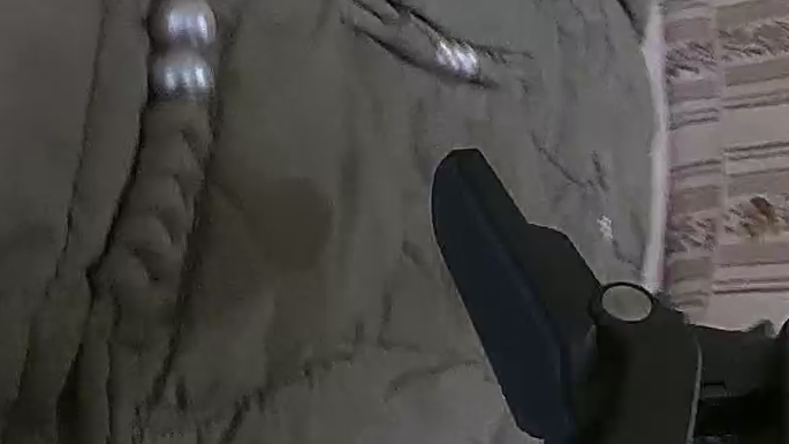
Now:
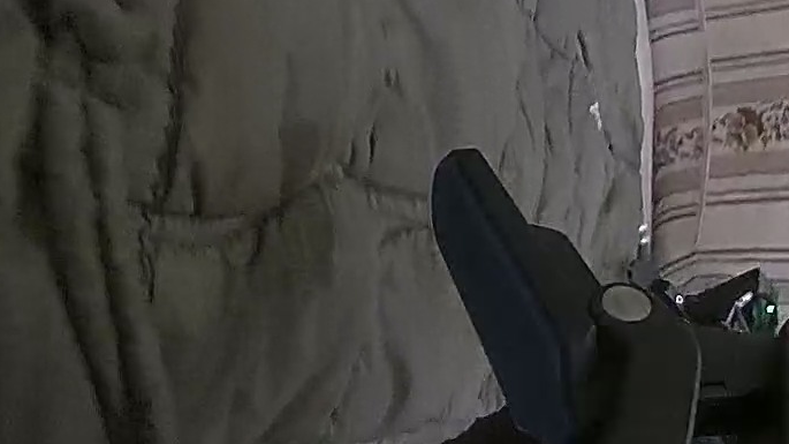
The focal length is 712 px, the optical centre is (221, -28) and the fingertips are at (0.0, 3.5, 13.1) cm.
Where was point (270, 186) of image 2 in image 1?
[253, 378]
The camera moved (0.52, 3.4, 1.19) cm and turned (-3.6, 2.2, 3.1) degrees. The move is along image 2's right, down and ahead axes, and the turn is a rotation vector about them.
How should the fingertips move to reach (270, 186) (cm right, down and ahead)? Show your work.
Match in image 1: (253, 378)
Lens distortion: too large to triangulate
Estimated depth ~ 11.5 cm
Right of the camera = (x - centre x) * depth / focal length = (270 - 221) * 11.5 / 712 = 0.8 cm
Down from the camera = (y - centre y) * depth / focal length = (186 - (-28)) * 11.5 / 712 = 3.5 cm
Offset = (right, down, depth) - fingertips = (0.8, 3.5, 11.5) - (0.0, 3.5, 13.1) = (0.8, 0.0, -1.6) cm
If I closed now, would that point be between the fingertips? yes
